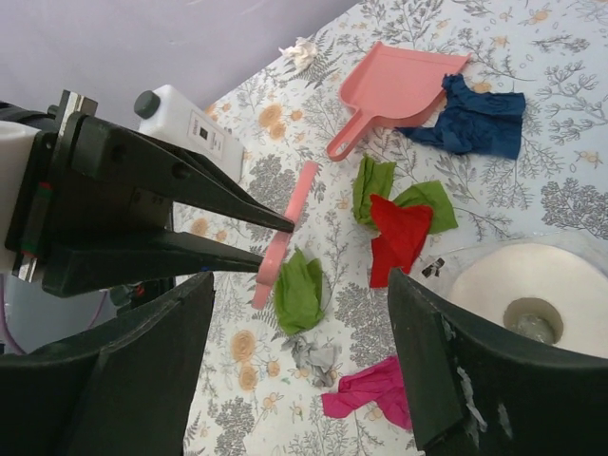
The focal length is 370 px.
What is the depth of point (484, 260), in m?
0.273
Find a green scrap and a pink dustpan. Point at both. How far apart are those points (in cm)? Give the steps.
Green scrap: pixel (298, 289), depth ≈ 45.3 cm
Pink dustpan: pixel (391, 90), depth ≈ 50.3 cm
Offset across the image ≈ 28.9 cm
Depth offset = 50.3 - 45.3 = 5.0 cm
Straight-line distance = √(offset across the image² + depth offset²) = √(28.9² + 5.0²) = 29.3 cm
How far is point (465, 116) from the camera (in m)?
0.412
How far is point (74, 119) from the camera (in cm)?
14.2
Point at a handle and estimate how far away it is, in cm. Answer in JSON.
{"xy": [345, 142], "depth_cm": 46.9}
